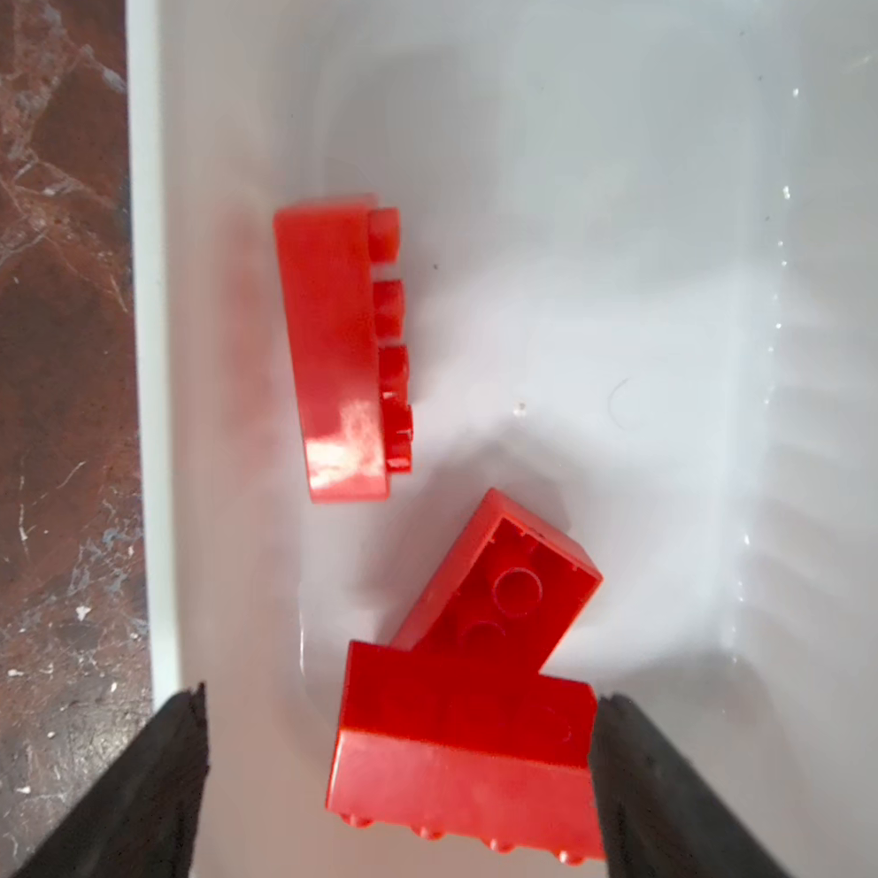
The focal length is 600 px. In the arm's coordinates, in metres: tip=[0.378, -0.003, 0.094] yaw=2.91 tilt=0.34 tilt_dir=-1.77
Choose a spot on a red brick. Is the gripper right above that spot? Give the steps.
Red brick: pixel (465, 755)
Spot straight below the gripper: (388, 531)
Gap right in the picture: about 0.016 m
Gap up in the picture: about -0.027 m
Picture right, in the arm's axes = (cos(yaw), sin(yaw)) = (cos(2.91), sin(2.91)) = (-0.973, 0.230)
Picture up, in the arm's axes = (-sin(yaw), cos(yaw)) = (-0.230, -0.973)
Move = gap right * picture right + gap up * picture up = 0.016 * (-0.973, 0.230) + (-0.027) * (-0.230, -0.973) = (-0.009, 0.030) m
Goal = tip + move = (0.378, -0.003) + (-0.009, 0.030) = (0.369, 0.027) m
Length of the move = sqrt((-0.009)^2 + 0.030^2) = 0.031 m
Lined up (within 0.02 m)? 0.031 >= 0.02, so no
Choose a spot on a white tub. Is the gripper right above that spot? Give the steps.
White tub: pixel (142, 286)
Spot straight below the gripper: (388, 531)
Gap right in the picture: about -0.042 m
Gap up in the picture: about 0.064 m
Picture right, in the arm's axes = (cos(yaw), sin(yaw)) = (cos(2.91), sin(2.91)) = (-0.973, 0.230)
Picture up, in the arm's axes = (-sin(yaw), cos(yaw)) = (-0.230, -0.973)
Move = gap right * picture right + gap up * picture up = -0.042 * (-0.973, 0.230) + 0.064 * (-0.230, -0.973) = (0.026, -0.072) m
Goal = tip + move = (0.378, -0.003) + (0.026, -0.072) = (0.404, -0.075) m
Length of the move = sqrt(0.026^2 + (-0.072)^2) = 0.077 m
Lined up (within 0.02 m)? 0.077 >= 0.02, so no
